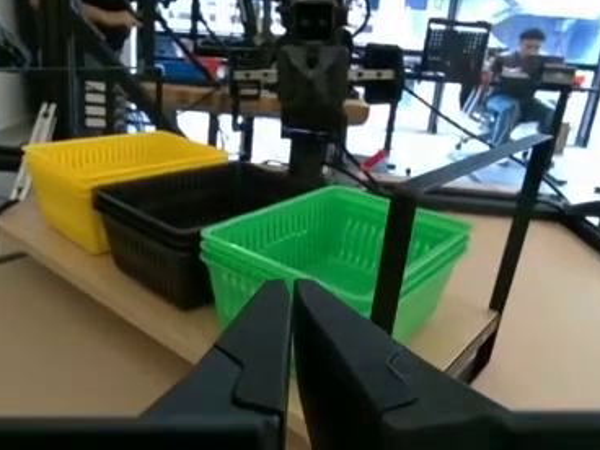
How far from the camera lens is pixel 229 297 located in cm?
30.5

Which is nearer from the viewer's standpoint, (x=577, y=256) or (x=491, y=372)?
(x=491, y=372)

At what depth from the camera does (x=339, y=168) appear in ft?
2.501

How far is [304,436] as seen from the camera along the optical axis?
0.307 metres

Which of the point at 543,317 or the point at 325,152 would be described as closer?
the point at 543,317

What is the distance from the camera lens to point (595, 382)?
0.419 metres

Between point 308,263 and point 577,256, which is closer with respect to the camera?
point 308,263

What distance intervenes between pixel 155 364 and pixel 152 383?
21 mm

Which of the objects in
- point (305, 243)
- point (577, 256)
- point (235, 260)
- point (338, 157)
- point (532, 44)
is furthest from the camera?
point (532, 44)

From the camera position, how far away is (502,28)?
4.380m

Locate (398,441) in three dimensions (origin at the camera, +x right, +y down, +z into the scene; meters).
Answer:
(0.010, 0.023, 0.057)

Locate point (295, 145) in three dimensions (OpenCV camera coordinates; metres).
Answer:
(-0.008, -0.112, 0.752)

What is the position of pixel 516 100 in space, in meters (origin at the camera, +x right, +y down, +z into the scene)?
(1.755, -1.023, 4.477)

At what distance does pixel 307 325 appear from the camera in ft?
0.293

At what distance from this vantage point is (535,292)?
1.815ft

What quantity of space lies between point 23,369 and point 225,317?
0.151m

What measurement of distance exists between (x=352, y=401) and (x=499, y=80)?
480.8 cm

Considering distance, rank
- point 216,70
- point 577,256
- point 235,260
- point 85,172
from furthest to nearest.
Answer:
1. point 216,70
2. point 577,256
3. point 85,172
4. point 235,260

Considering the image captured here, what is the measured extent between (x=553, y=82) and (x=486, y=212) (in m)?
4.203

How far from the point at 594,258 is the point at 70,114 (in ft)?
2.334

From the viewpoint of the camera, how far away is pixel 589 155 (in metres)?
4.546

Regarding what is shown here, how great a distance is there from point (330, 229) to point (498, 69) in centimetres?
449.8

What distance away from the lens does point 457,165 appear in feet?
0.784
